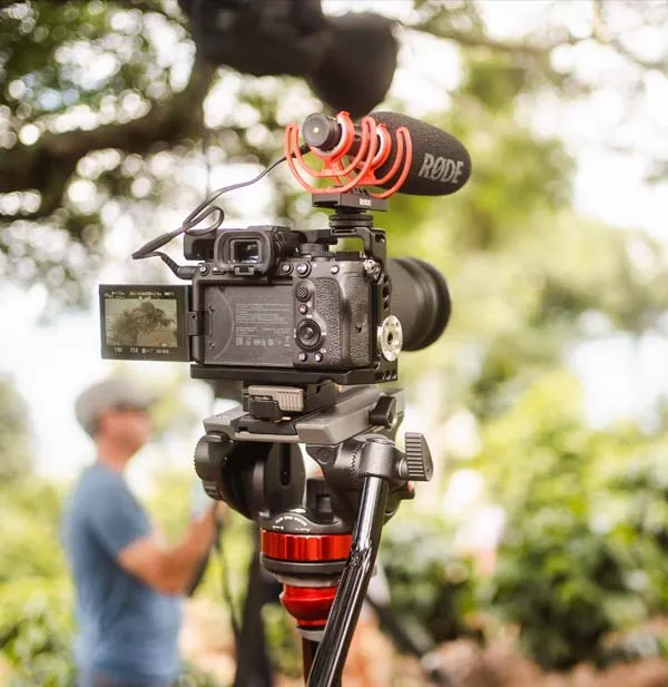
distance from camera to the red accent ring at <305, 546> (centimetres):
95.0
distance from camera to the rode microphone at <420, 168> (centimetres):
94.5
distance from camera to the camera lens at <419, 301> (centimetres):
101.0
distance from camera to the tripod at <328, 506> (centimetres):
96.2
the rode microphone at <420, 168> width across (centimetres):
5.3
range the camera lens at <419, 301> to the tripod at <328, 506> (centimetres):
17.1
